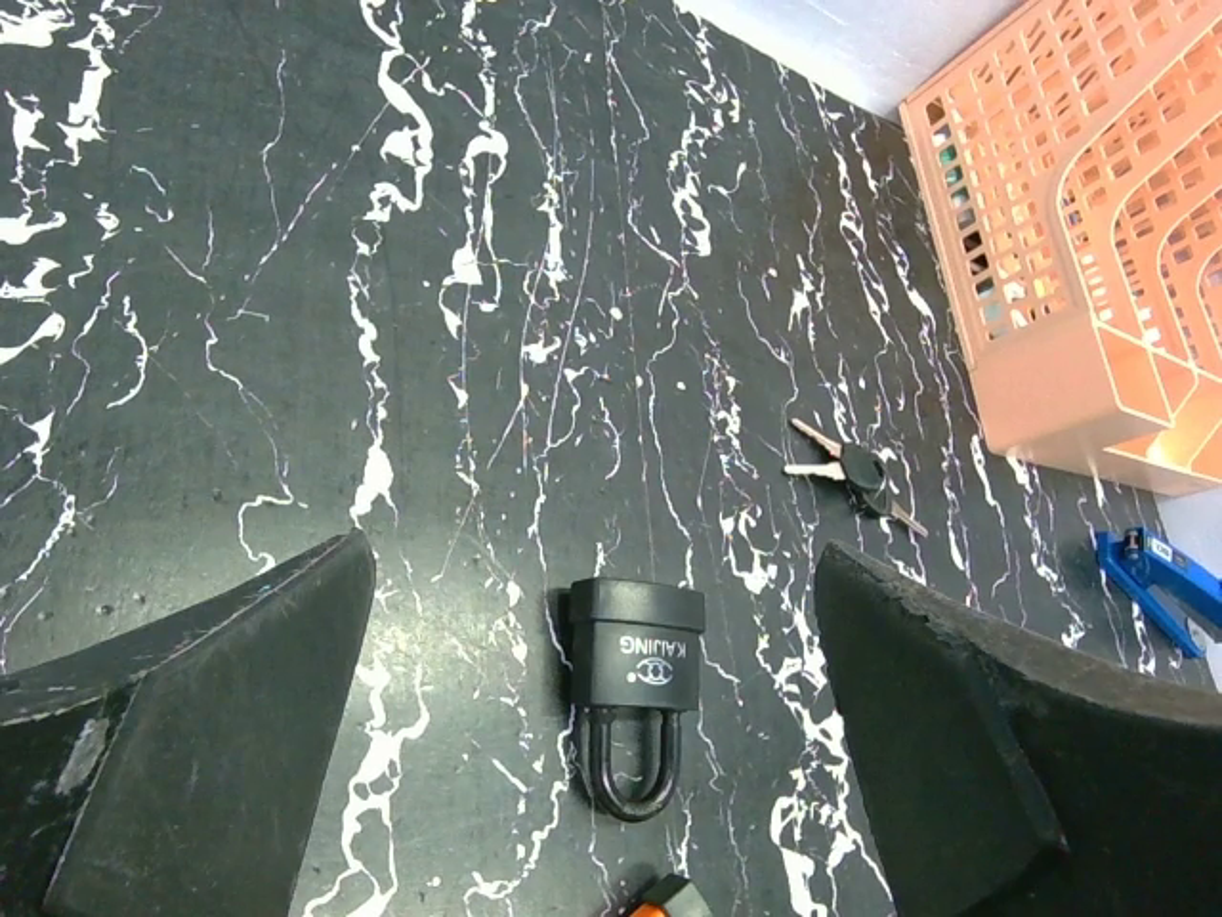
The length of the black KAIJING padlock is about 3.4 in.
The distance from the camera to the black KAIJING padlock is 11.3 in.
